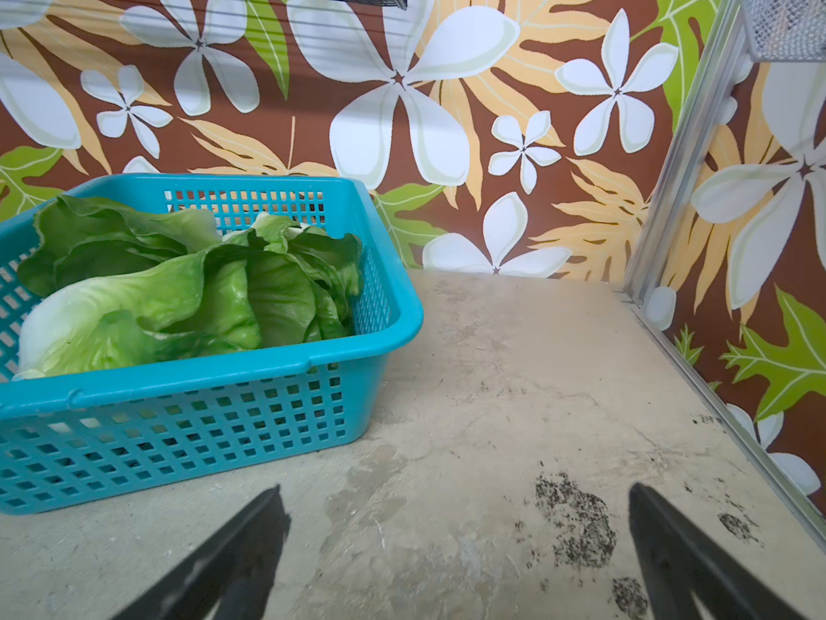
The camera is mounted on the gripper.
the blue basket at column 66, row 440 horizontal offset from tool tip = Left 18.1 cm.
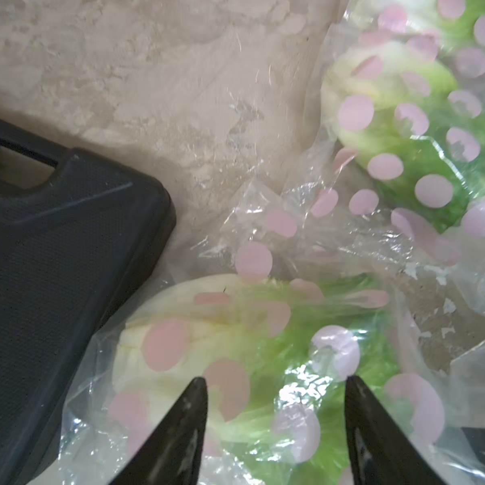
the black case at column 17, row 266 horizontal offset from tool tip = Left 15.2 cm.
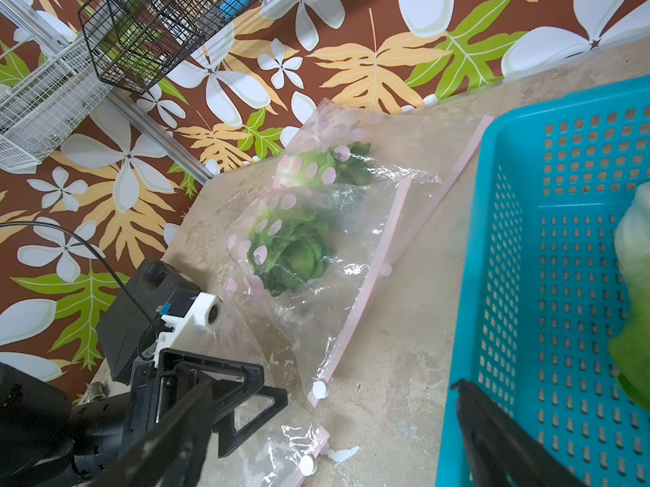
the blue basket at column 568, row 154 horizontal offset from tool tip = Right 22.4 cm.
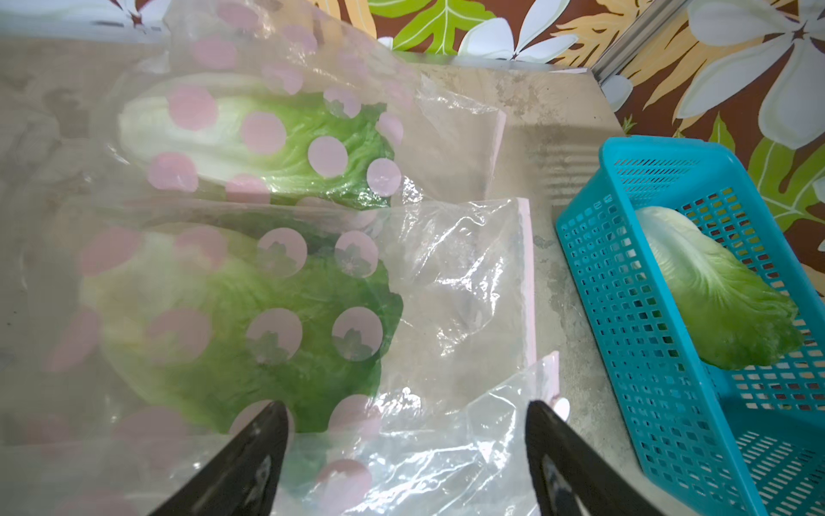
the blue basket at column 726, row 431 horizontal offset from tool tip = Right 23.2 cm.
